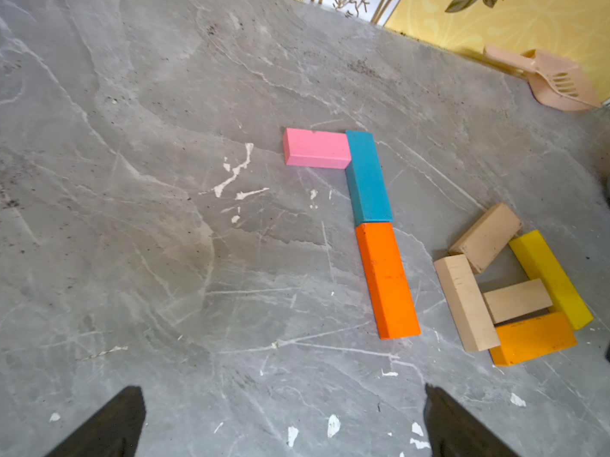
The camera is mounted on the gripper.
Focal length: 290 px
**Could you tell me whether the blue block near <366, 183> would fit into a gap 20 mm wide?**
no

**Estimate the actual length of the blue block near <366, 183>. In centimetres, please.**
~8.9 cm

